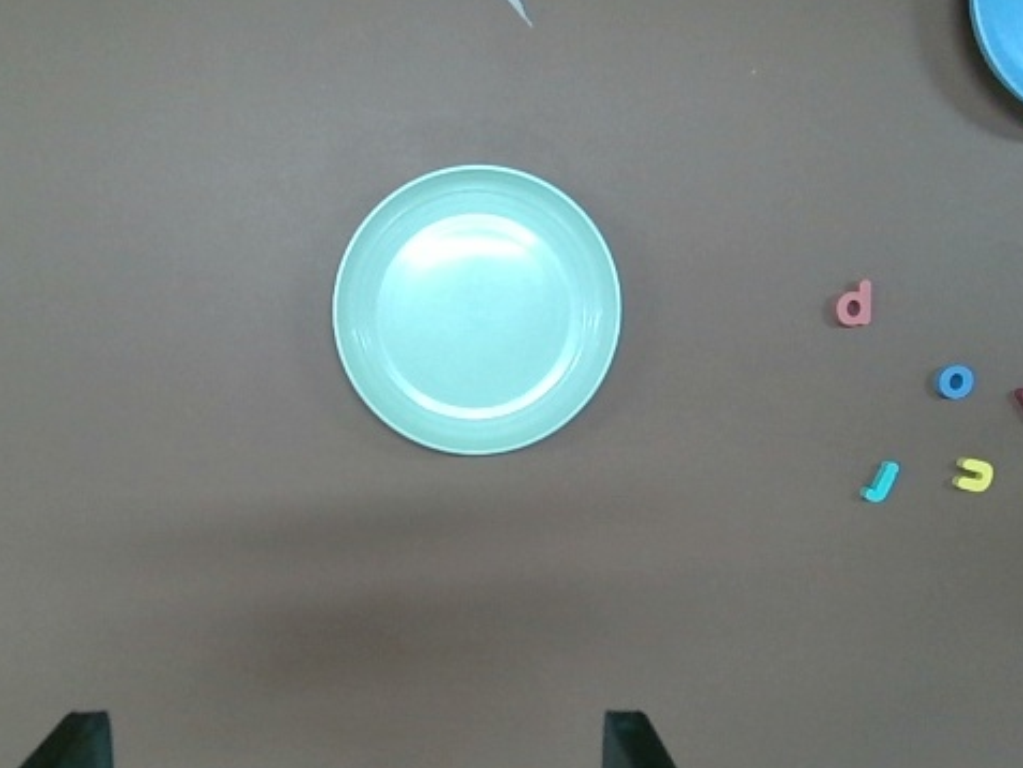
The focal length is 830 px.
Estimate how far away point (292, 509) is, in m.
0.61
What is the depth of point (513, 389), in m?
0.60
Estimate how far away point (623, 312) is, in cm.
59.7
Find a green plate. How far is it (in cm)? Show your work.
Position in the image: (479, 282)
Edges: (375, 208), (578, 411)
Size in pixels = sqrt((578 - 375)^2 + (411 - 208)^2) = 287 px
Physical size: about 19.8 cm
Distance from the camera = focal length * physical size / size in pixels = 830 * 19.8 / 287 = 57.3 cm
